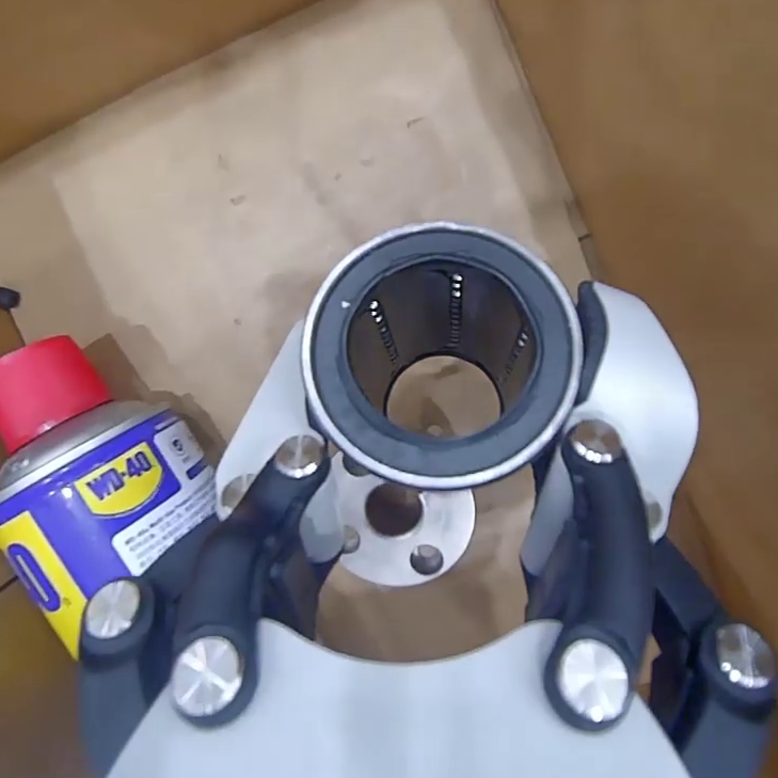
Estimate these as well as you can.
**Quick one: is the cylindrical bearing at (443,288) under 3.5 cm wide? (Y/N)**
N.

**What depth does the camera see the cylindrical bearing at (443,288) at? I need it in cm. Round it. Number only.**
11

